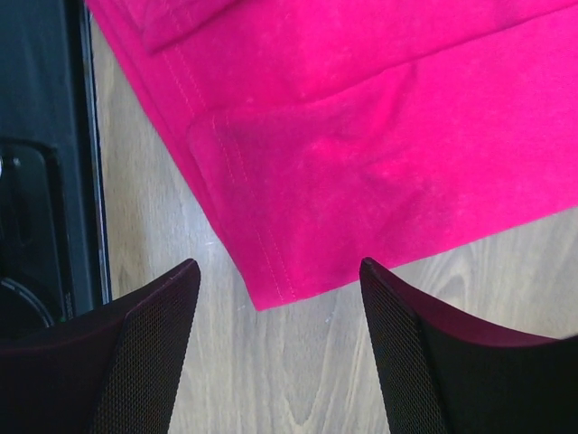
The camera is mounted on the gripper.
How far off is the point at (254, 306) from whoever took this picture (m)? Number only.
0.199
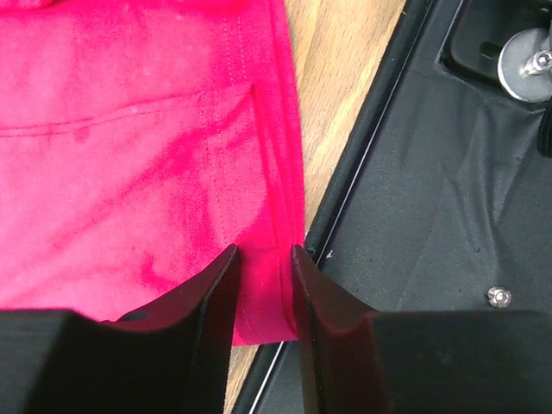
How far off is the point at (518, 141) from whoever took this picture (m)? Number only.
0.144
